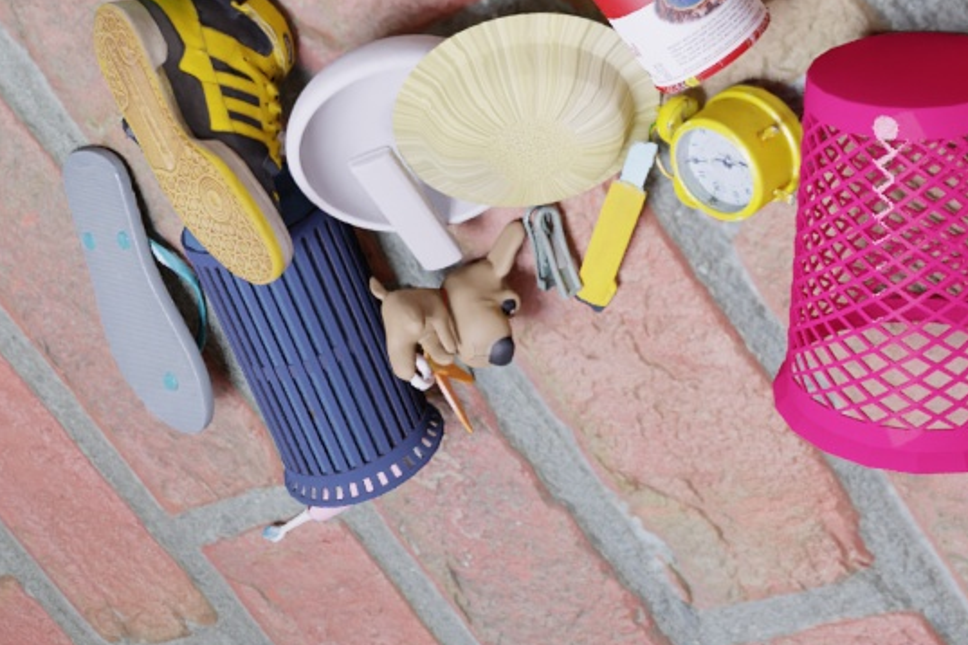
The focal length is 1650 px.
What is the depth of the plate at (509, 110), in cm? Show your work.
Edges: (392, 110), (654, 110)
Actual size across the view ~ 17.8 cm
Apparent size = 654 - 392 = 262 px
Distance from the camera = focal length * actual size / apparent size = 1650 * 17.8 / 262 = 112.1 cm
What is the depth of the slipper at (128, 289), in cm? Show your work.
Edges: (102, 145), (189, 433)
Actual size across the view ~ 26.3 cm
Apparent size = sqrt((189 - 102)**2 + (433 - 145)**2) = 301 px
Distance from the camera = focal length * actual size / apparent size = 1650 * 26.3 / 301 = 144.2 cm
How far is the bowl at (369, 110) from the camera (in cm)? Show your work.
Edges: (295, 102), (485, 206)
Actual size across the view ~ 15.5 cm
Apparent size = sqrt((485 - 295)**2 + (206 - 102)**2) = 217 px
Distance from the camera = focal length * actual size / apparent size = 1650 * 15.5 / 217 = 117.9 cm
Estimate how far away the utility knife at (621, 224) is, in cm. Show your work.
Edges: (647, 140), (593, 309)
Actual size across the view ~ 12.8 cm
Apparent size = sqrt((647 - 593)**2 + (309 - 140)**2) = 177 px
Distance from the camera = focal length * actual size / apparent size = 1650 * 12.8 / 177 = 119.3 cm
